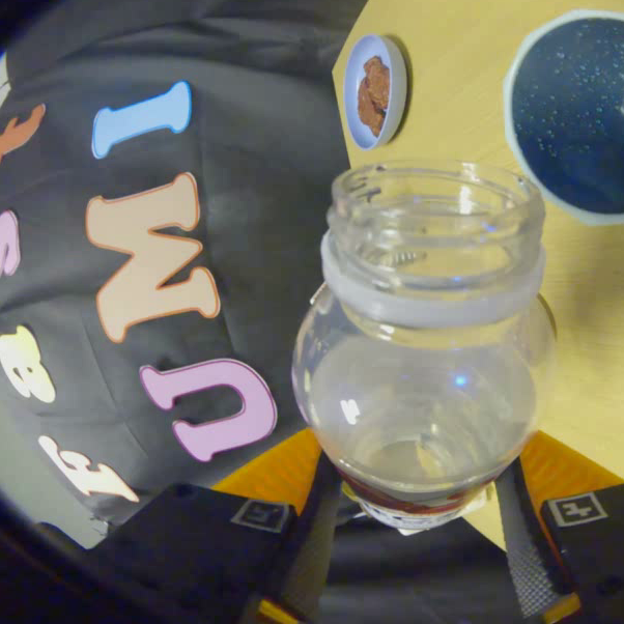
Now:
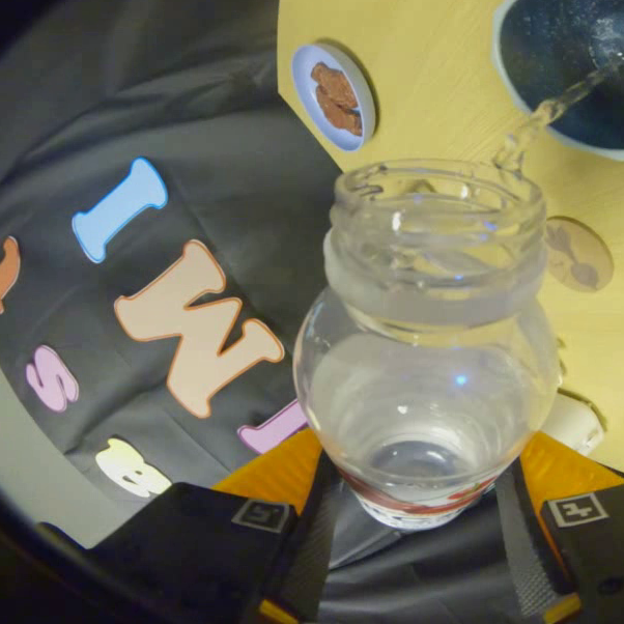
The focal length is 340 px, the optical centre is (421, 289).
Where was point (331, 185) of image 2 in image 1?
[331, 180]
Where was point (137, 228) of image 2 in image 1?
[146, 141]
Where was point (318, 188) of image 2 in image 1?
[321, 174]
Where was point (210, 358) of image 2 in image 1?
[149, 288]
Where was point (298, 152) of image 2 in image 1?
[320, 133]
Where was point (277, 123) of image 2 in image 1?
[314, 99]
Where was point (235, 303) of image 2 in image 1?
[196, 246]
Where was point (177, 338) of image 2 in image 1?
[128, 256]
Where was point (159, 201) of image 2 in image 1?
[178, 126]
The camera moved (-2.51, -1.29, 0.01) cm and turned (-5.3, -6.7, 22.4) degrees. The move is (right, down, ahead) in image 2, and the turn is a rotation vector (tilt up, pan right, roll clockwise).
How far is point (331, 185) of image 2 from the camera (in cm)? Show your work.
Same point in image 1: (331, 180)
Lens distortion: too large to triangulate
Depth by eye: about 67.1 cm
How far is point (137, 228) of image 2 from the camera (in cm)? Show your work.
Same point in image 1: (146, 141)
Lens distortion: too large to triangulate
Depth by eye: about 53.5 cm
